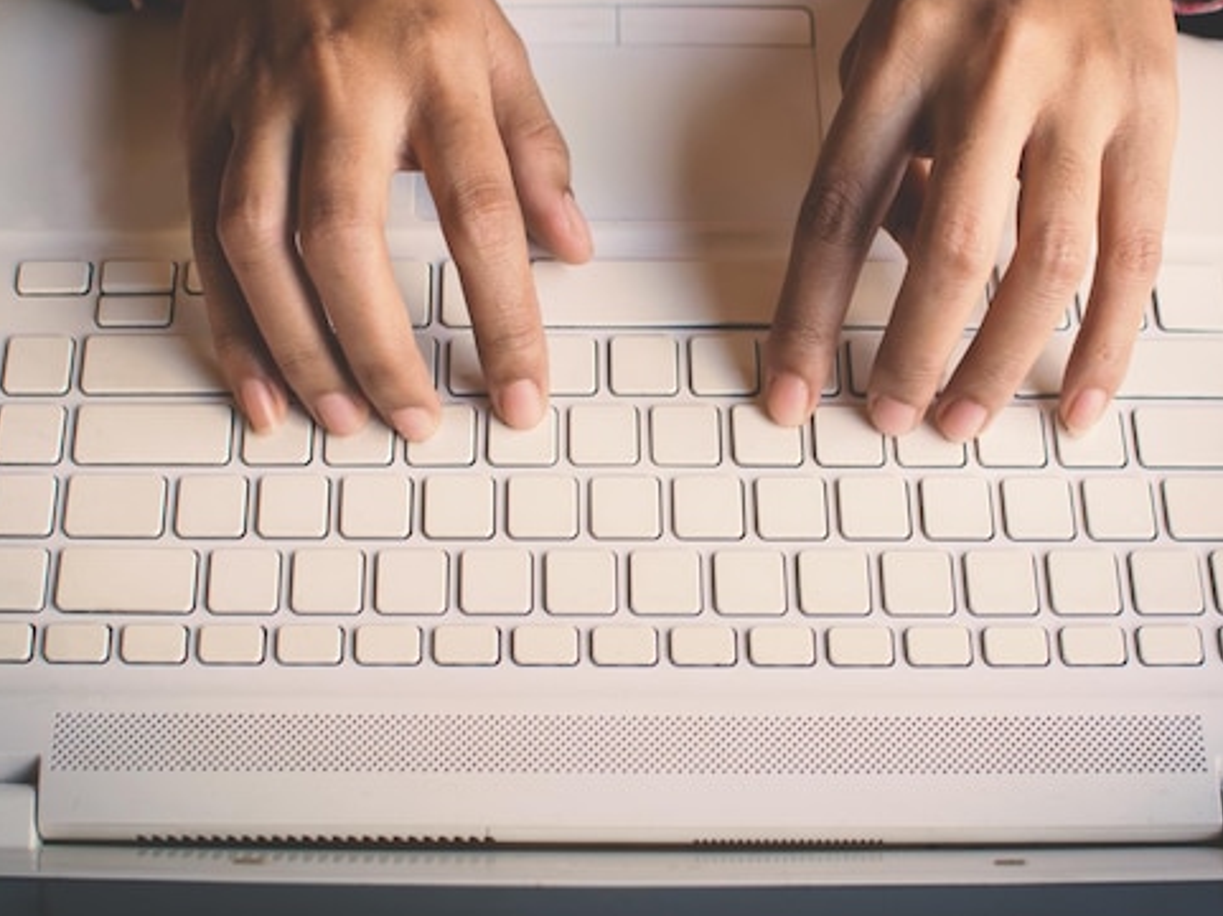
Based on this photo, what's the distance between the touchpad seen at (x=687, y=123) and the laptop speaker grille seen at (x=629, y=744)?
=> The actual distance between the touchpad seen at (x=687, y=123) and the laptop speaker grille seen at (x=629, y=744) is close to 15.3 centimetres.
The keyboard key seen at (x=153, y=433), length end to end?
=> In the real world, the longest dimension of the keyboard key seen at (x=153, y=433) is about 3.7 centimetres.
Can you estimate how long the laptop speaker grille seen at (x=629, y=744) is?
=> The longest measurement of the laptop speaker grille seen at (x=629, y=744) is around 25.1 centimetres.
